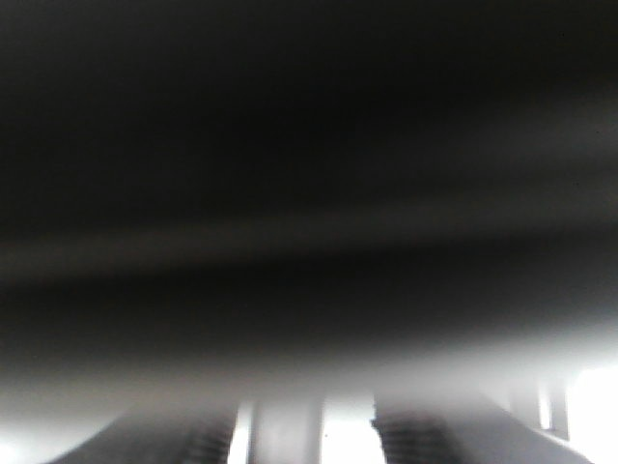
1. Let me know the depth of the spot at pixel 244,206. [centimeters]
4.6 cm
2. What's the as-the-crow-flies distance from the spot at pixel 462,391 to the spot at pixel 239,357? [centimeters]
4.0 cm
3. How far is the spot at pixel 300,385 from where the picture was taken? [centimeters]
10.2 cm
